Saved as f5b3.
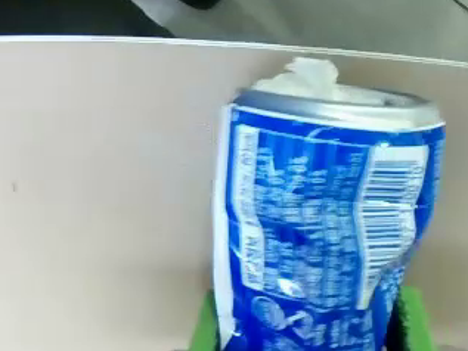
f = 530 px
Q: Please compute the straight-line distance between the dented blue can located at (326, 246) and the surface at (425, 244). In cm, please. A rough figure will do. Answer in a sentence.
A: I get 6 centimeters.
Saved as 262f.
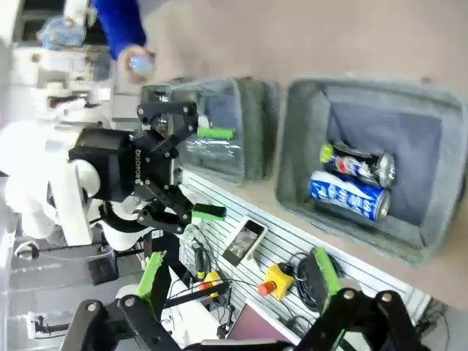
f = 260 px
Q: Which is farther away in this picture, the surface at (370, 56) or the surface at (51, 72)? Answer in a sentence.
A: That's the surface at (51, 72).
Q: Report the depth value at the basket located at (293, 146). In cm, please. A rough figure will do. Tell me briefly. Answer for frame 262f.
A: Roughly 45 centimeters.
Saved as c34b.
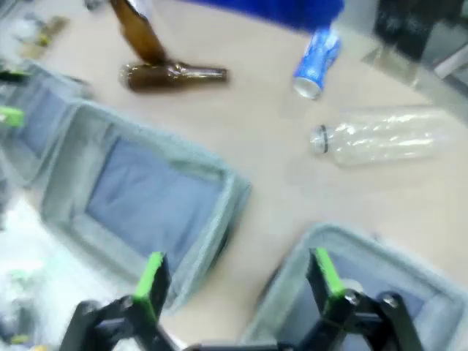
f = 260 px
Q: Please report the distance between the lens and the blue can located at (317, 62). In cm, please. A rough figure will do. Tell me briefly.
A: Roughly 38 centimeters from the viewpoint.
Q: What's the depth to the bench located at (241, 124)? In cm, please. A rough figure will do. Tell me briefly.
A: Close to 43 centimeters.
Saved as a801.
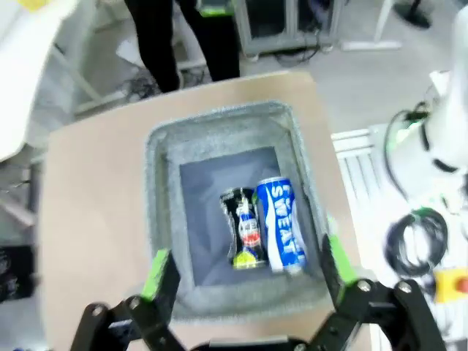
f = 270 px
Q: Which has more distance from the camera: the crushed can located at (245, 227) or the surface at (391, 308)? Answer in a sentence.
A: It would be the crushed can located at (245, 227).
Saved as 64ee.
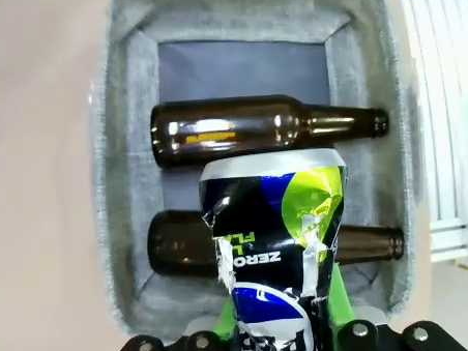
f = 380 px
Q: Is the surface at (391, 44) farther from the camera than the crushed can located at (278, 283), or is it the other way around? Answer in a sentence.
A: The farther one is the surface at (391, 44).
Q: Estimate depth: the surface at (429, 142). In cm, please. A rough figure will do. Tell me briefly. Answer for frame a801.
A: Looks like 36 centimeters.
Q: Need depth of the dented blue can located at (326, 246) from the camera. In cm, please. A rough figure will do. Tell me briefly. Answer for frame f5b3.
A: Roughly 11 centimeters.
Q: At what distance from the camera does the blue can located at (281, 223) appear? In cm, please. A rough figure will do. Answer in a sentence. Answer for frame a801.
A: I'd estimate 34 centimeters.
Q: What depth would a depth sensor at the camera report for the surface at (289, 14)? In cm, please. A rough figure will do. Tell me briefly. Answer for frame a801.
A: Around 121 centimeters.
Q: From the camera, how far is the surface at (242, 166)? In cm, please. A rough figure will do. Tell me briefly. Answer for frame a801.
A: Roughly 42 centimeters.
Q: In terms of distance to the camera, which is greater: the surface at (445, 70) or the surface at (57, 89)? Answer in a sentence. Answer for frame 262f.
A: The surface at (57, 89) is the farther one.
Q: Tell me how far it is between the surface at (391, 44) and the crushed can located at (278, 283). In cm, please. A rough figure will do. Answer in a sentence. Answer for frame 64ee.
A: I get 22 centimeters.
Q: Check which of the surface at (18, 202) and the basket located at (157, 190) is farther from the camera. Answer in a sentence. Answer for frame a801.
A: The surface at (18, 202) is further away.
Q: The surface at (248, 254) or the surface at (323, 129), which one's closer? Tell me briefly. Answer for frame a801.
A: Closer: the surface at (248, 254)
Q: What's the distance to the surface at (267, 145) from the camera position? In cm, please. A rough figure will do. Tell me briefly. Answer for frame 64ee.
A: 28 centimeters from the camera.
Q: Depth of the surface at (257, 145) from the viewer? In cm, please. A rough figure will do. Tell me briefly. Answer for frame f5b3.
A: About 11 centimeters from the camera.
